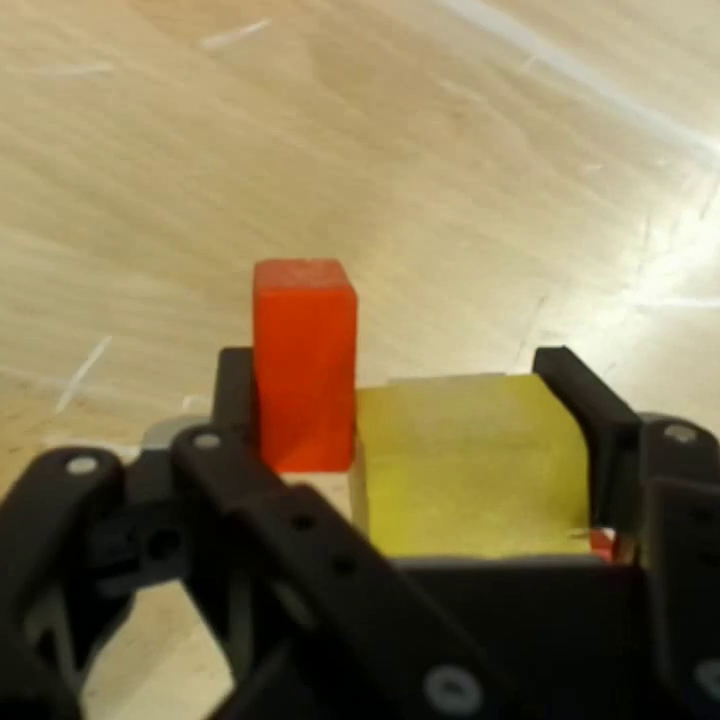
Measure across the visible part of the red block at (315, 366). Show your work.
Real span ~ 2.1 cm
Endpoints: (254, 366), (355, 366)
Span in the image = 355 - 254 = 101 px
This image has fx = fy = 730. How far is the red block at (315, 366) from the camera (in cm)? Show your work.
Depth = focal length * real span / span in the image = 730 * 2.1 / 101 = 15.2 cm
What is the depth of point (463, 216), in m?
0.22
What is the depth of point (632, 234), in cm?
22.1
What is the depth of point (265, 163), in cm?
20.9
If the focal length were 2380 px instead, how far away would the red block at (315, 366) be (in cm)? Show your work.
Depth = focal length * real span / span in the image = 2380 * 2.1 / 101 = 49.5 cm
